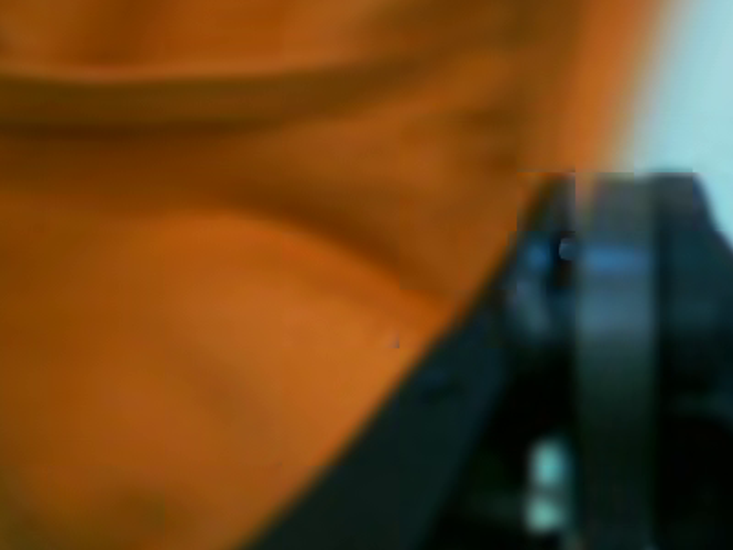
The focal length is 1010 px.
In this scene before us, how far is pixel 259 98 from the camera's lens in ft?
0.766

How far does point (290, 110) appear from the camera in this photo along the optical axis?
22.9 cm

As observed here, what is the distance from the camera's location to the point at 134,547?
226 millimetres

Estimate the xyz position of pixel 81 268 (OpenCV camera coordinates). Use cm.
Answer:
(-6.2, -0.1, 25.8)

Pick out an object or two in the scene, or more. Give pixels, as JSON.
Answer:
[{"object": "t-shirt", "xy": [195, 140]}]

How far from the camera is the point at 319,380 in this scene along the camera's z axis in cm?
21.2

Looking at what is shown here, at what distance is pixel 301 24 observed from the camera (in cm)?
23.3

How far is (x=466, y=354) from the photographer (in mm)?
89

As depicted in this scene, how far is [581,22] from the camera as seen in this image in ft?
0.623

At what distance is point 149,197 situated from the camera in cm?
25.3
